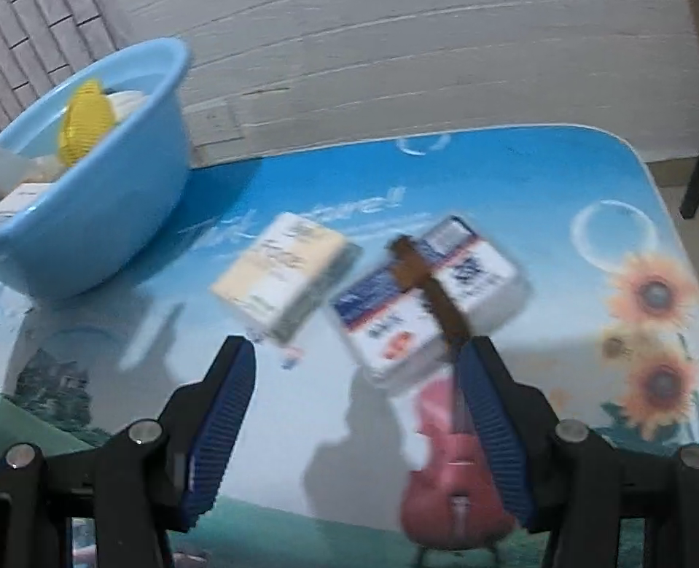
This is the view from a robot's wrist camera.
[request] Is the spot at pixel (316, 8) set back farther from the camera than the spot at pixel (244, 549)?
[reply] Yes.
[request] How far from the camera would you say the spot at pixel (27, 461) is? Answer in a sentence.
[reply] It's 6 cm away.
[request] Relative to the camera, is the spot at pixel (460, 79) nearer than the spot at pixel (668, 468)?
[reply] No.
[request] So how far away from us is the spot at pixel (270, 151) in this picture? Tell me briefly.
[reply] Roughly 86 cm.
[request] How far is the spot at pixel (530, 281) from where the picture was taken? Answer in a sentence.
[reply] It's 20 cm away.
